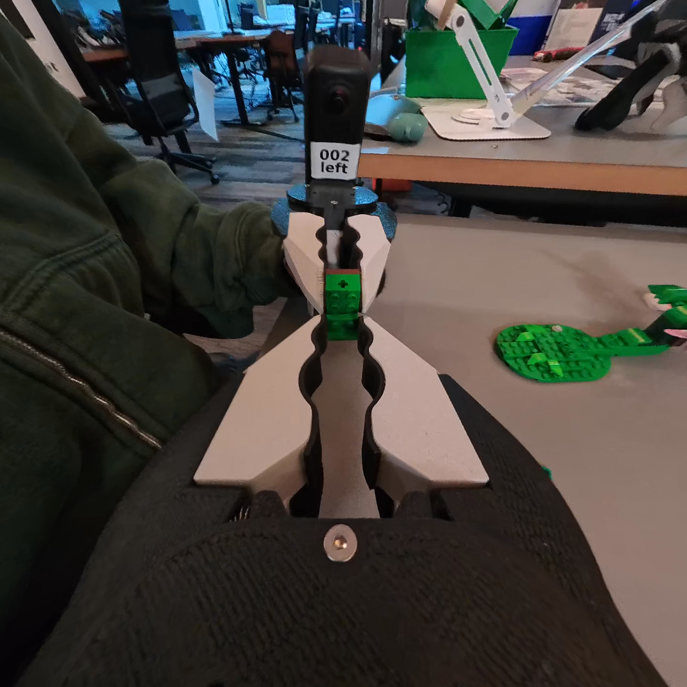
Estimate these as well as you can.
Of the spot at pixel (238, 276) and the spot at pixel (37, 310), which has the smaller depth?
the spot at pixel (37, 310)
From where this photo was taken, how far away is the spot at pixel (232, 294)?
31.3 centimetres
Which sits further from the lens, the spot at pixel (18, 627) or the spot at pixel (175, 280)?
the spot at pixel (175, 280)
